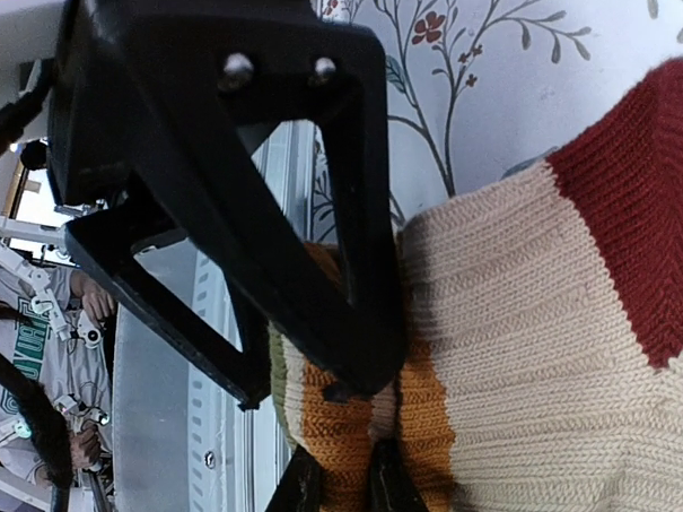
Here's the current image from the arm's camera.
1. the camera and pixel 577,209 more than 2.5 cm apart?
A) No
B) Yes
B
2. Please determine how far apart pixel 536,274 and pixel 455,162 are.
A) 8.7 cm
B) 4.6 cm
B
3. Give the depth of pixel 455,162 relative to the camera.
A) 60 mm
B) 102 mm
B
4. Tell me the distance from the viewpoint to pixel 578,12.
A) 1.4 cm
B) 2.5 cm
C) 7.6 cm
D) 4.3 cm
C
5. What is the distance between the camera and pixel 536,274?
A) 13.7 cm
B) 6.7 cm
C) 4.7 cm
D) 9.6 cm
B
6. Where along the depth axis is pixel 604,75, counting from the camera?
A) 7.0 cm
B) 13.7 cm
A
